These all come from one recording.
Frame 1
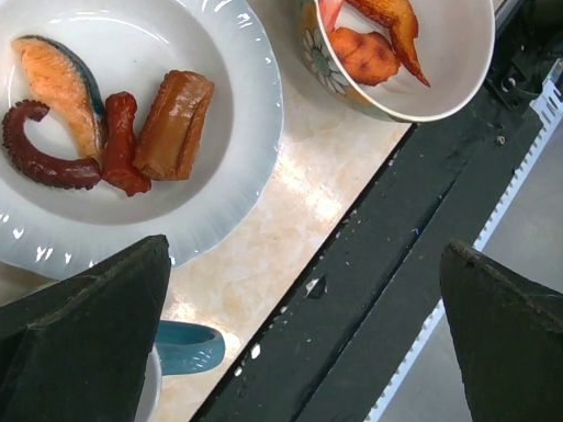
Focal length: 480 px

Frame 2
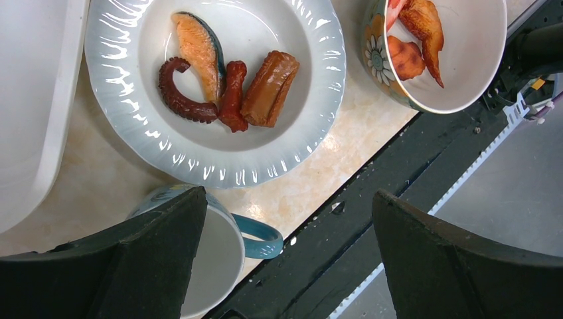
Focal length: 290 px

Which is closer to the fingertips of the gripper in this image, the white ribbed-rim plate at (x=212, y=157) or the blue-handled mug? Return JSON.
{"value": "blue-handled mug"}
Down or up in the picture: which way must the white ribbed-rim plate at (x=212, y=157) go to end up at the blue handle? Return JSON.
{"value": "down"}
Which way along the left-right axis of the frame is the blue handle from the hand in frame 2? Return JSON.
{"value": "left"}
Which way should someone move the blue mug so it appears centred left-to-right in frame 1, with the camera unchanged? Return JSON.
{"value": "right"}
